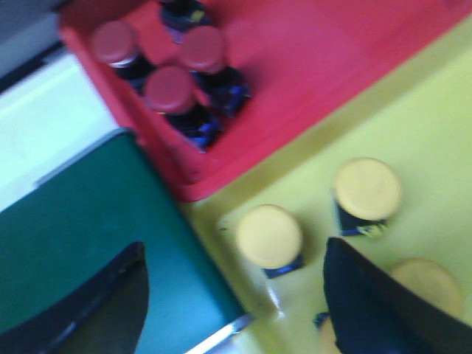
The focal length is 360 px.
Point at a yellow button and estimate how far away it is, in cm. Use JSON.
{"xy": [268, 231], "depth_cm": 21.5}
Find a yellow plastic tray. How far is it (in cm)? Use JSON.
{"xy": [410, 122], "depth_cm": 29.8}
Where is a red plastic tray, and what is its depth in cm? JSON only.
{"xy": [307, 54], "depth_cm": 33.6}
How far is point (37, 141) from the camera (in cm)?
36.2
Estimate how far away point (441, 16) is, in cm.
28.5
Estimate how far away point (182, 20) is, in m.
0.327
